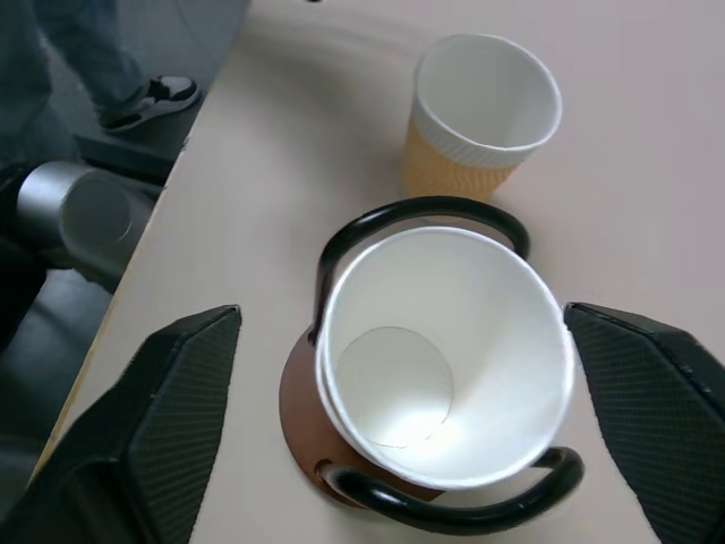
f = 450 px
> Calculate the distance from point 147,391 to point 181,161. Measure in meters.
The actual distance between point 147,391 and point 181,161 is close to 0.236 meters.
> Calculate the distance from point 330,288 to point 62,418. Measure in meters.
The actual distance between point 330,288 and point 62,418 is close to 0.150 meters.
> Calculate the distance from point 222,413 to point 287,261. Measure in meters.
The actual distance between point 222,413 and point 287,261 is close to 0.167 meters.
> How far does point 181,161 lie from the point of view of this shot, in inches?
In this image, the depth of point 181,161 is roughly 10.6 inches.
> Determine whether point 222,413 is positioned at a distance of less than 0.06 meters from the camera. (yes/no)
no
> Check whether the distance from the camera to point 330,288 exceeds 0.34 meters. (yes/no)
no
